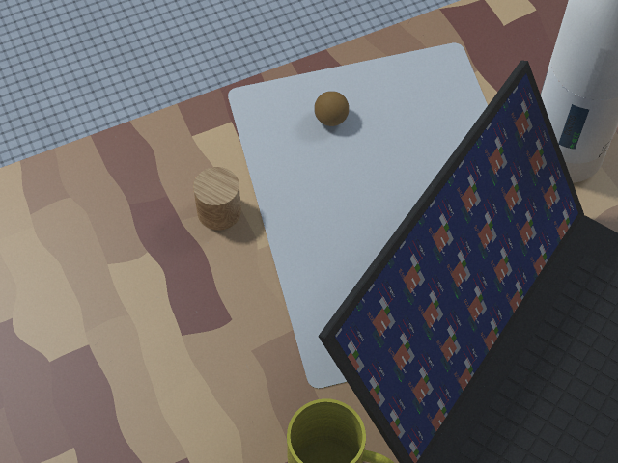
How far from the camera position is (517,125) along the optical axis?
1122 mm

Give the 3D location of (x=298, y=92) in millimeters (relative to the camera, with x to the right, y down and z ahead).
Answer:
(-12, -162, 1344)

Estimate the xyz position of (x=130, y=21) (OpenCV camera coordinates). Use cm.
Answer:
(-35.4, -41.8, 229.7)

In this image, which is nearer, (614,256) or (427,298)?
(427,298)

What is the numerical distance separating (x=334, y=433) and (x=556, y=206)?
1.102ft

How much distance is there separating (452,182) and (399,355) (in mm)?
166

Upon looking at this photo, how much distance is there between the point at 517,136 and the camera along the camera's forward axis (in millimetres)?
1126

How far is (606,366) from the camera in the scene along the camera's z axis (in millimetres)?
1161

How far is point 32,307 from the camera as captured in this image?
120.5 cm

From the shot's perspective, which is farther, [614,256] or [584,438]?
[614,256]

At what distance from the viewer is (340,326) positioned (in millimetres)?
981

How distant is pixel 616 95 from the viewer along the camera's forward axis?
1150 mm

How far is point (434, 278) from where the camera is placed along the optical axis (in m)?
1.068

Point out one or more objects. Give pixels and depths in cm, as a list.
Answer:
- cylinder (217, 198): 121.2 cm

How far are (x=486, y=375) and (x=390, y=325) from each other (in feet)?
0.570

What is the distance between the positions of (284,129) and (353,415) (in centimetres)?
40.5

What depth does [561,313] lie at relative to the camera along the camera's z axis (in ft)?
3.910

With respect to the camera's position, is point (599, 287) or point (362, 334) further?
point (599, 287)
